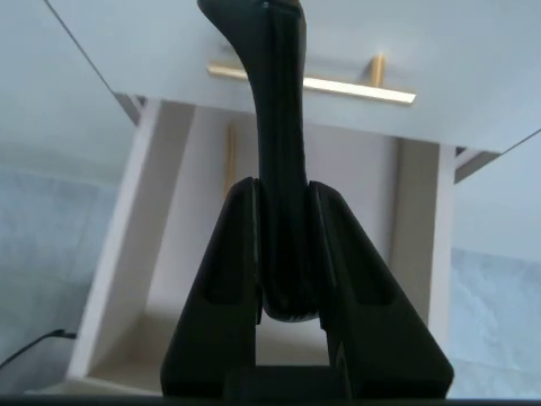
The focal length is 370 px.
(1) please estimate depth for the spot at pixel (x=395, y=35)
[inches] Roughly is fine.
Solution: 9
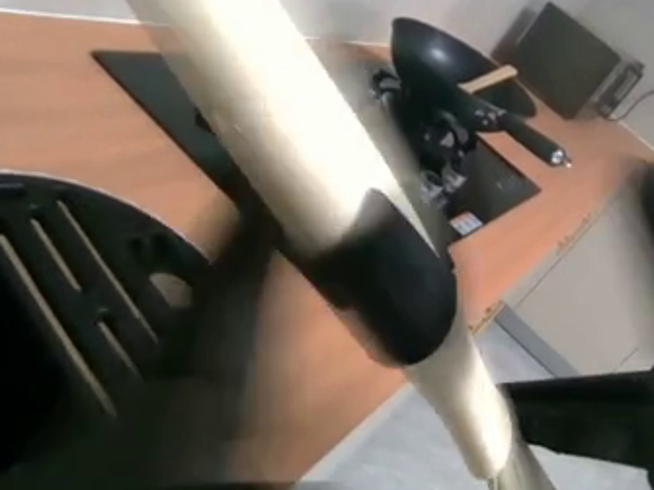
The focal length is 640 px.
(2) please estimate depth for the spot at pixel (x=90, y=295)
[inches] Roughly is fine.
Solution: 9
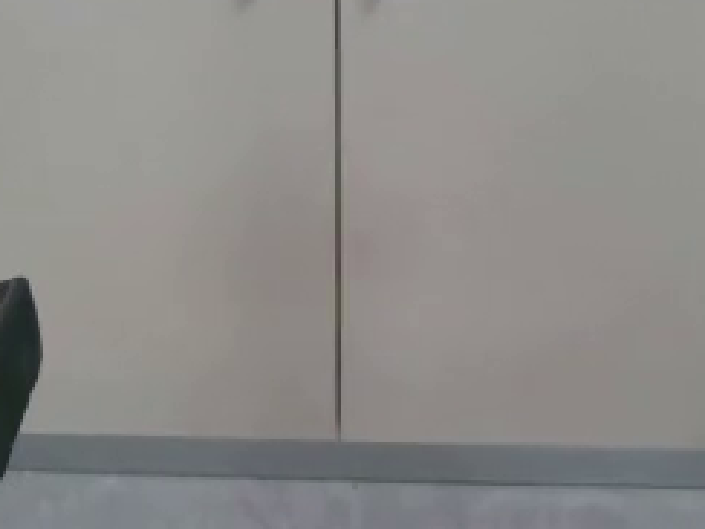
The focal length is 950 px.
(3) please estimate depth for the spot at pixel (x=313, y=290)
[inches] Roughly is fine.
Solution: 30
